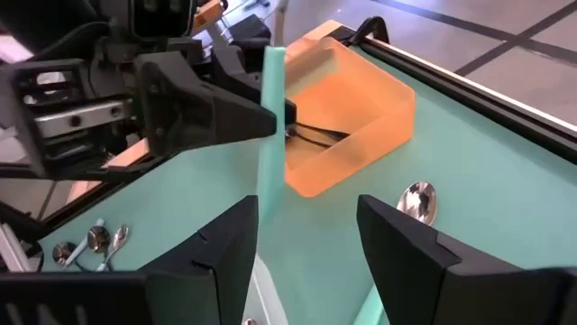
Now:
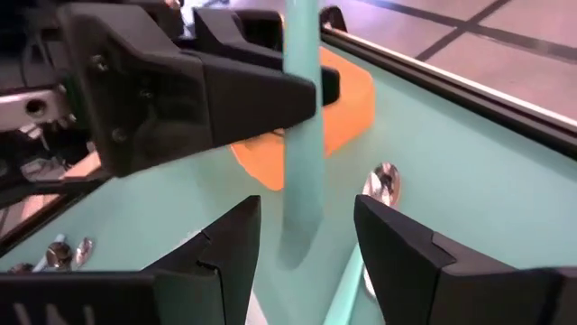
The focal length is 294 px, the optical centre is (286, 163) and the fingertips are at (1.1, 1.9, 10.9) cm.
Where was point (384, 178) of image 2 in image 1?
[421, 198]
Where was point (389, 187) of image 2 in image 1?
[426, 207]
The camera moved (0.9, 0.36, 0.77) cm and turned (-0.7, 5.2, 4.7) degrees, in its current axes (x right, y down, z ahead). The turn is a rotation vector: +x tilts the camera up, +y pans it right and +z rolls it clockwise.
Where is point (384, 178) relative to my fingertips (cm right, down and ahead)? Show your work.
In image 1: (421, 198)
Lens distortion: small
Corrected for the turn = (421, 198) rotated by (0.7, -5.2, -4.7) degrees = (392, 183)
Disparity in x = 392 - 384 = 8 px, too small to triangulate
Estimated depth ≈ 30.5 cm
Right of the camera = (x - centre x) * depth / focal length = (384 - 286) * 30.5 / 294 = 10.2 cm
Down from the camera = (y - centre y) * depth / focal length = (178 - 163) * 30.5 / 294 = 1.6 cm
From the fingertips = (right, down, depth) - fingertips = (10.2, 1.6, 30.5) - (1.1, 1.9, 10.9) = (9.1, -0.3, 19.6) cm
Between the fingers? no
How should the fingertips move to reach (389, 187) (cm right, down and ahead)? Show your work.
In image 1: (426, 207)
Lens distortion: small
Corrected for the turn = (426, 207) rotated by (0.7, -5.2, -4.7) degrees = (397, 192)
Disparity in x = 397 - 389 = 8 px, too small to triangulate
Estimated depth ≈ 30.0 cm
Right of the camera = (x - centre x) * depth / focal length = (389 - 286) * 30.0 / 294 = 10.5 cm
Down from the camera = (y - centre y) * depth / focal length = (187 - 163) * 30.0 / 294 = 2.4 cm
From the fingertips = (right, down, depth) - fingertips = (10.5, 2.4, 30.0) - (1.1, 1.9, 10.9) = (9.4, 0.5, 19.1) cm
Between the fingers? no
